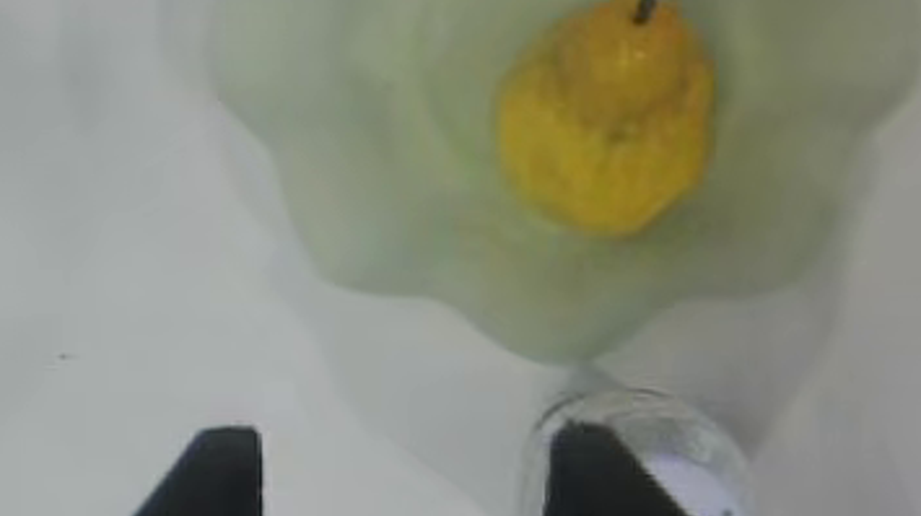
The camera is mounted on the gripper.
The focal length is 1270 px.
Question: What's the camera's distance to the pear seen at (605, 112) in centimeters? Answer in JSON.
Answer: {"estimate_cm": 36.8}

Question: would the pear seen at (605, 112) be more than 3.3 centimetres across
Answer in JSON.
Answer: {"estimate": true}

